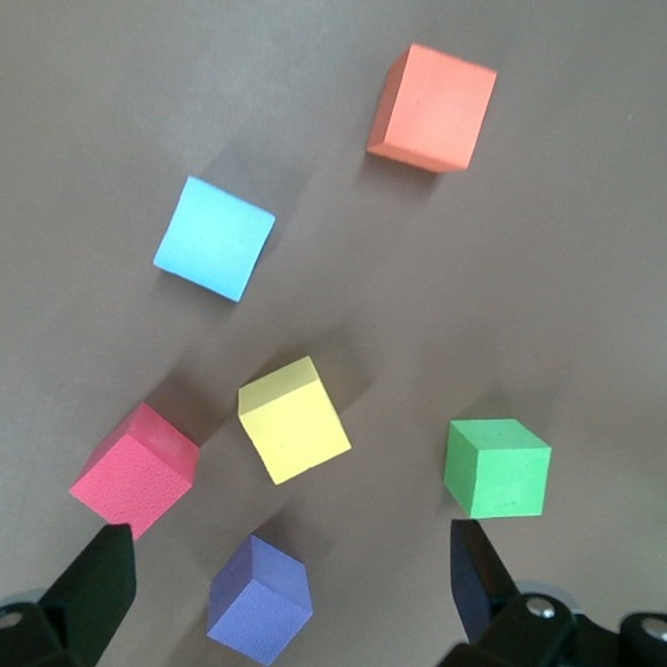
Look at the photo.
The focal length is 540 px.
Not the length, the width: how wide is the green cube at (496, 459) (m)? Roughly 0.084 m.
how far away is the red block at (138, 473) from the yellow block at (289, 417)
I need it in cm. Roughly 11.1 cm.
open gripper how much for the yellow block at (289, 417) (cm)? Roughly 6.1 cm.
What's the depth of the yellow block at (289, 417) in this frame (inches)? Roughly 15.0 in.
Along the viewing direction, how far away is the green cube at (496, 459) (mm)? Roughly 414 mm.
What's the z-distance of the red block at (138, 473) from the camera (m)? Roughly 0.371 m.
